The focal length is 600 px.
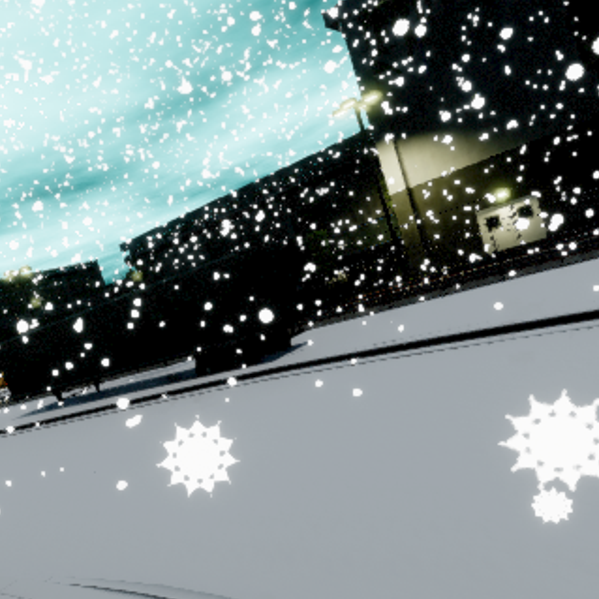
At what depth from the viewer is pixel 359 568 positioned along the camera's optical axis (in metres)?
5.35

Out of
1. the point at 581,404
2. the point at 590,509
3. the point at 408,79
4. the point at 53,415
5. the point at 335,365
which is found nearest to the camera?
the point at 590,509

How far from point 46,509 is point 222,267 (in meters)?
10.6

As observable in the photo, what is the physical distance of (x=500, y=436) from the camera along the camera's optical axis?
7814mm

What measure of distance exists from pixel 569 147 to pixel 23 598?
33522 mm

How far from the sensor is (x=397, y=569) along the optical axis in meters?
5.16

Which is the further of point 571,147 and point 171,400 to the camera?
point 571,147

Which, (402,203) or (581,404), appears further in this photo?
(402,203)

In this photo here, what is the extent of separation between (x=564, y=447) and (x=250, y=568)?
5.90 meters

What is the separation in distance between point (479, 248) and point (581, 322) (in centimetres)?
2382

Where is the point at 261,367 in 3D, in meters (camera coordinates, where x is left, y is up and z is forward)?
(1.26, -2.18, 18.67)

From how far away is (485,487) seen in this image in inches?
253

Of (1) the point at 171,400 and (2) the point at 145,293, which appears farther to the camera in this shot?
(2) the point at 145,293

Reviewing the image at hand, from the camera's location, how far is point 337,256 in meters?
41.9

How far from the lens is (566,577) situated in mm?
4537

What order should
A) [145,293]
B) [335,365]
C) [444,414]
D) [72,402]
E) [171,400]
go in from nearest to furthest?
1. [444,414]
2. [335,365]
3. [171,400]
4. [145,293]
5. [72,402]

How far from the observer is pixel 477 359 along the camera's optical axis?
12.4 metres

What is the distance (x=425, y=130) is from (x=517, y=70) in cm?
497

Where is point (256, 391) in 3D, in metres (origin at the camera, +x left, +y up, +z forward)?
(1.24, -2.57, 16.20)

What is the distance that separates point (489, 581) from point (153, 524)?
4.83 meters

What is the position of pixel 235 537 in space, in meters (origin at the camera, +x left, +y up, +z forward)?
(0.75, -2.80, 6.71)

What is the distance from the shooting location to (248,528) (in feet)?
22.6

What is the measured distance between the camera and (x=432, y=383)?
450 inches
